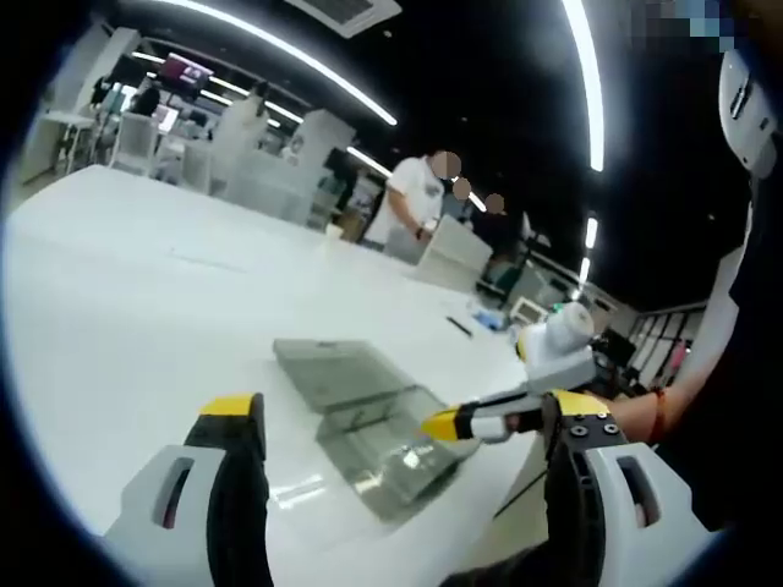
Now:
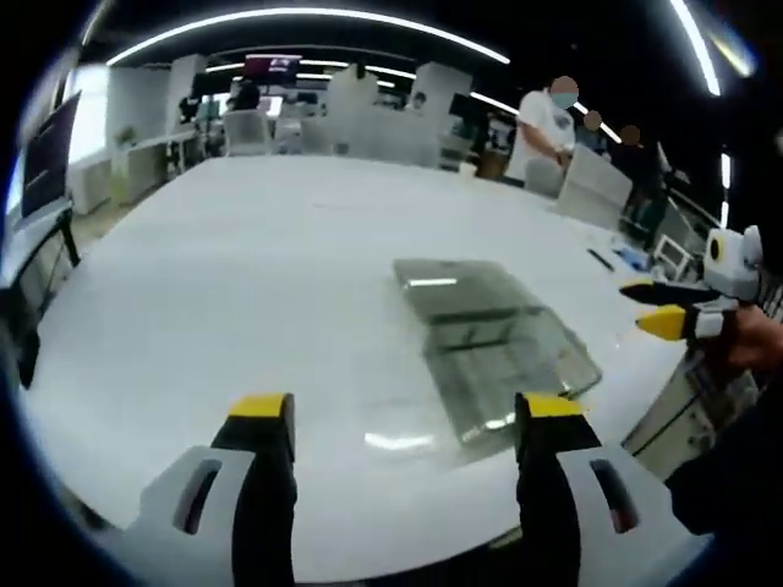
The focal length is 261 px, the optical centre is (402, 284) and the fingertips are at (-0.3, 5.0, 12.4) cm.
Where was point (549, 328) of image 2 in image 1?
[425, 402]
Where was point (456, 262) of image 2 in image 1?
[333, 342]
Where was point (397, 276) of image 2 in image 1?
[278, 358]
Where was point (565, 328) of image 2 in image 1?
[438, 401]
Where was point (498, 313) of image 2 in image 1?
[381, 395]
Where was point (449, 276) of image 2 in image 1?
[331, 361]
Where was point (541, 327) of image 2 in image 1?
[417, 402]
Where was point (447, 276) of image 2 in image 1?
[329, 361]
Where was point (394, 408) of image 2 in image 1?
[304, 494]
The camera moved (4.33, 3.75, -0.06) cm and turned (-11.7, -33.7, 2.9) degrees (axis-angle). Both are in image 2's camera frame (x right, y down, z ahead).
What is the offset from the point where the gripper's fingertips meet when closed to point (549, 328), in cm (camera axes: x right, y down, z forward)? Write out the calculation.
Same point in image 1: (425, 402)
Lens distortion: too large to triangulate
Estimated depth ~ 27.3 cm
Right of the camera ~ 17.7 cm
Down from the camera ~ 5.3 cm
Offset = (right, down, depth) - fingertips = (17.7, 5.3, 27.3) - (-0.3, 5.0, 12.4) = (18.0, 0.3, 14.9) cm
Between the fingers? no
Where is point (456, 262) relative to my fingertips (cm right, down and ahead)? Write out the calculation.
Same point in image 1: (333, 342)
Lens distortion: too large to triangulate
Estimated depth ~ 35.9 cm
Right of the camera ~ 7.6 cm
Down from the camera ~ -3.0 cm
Offset = (right, down, depth) - fingertips = (7.6, -3.0, 35.9) - (-0.3, 5.0, 12.4) = (7.9, -8.0, 23.5) cm
Between the fingers? no
